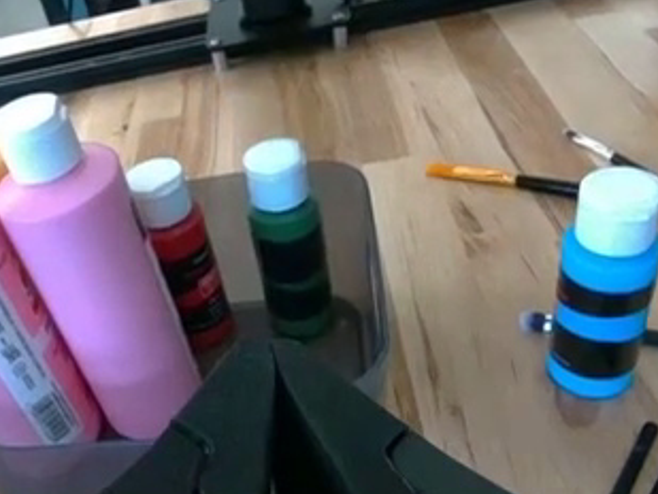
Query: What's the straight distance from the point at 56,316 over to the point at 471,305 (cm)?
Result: 20 cm.
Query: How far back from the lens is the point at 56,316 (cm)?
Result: 26 cm.
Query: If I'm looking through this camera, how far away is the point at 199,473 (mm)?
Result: 63 mm.
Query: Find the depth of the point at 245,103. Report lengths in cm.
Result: 56 cm.
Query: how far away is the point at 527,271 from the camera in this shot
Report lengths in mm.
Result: 374 mm.
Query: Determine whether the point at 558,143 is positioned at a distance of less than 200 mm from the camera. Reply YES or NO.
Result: NO.
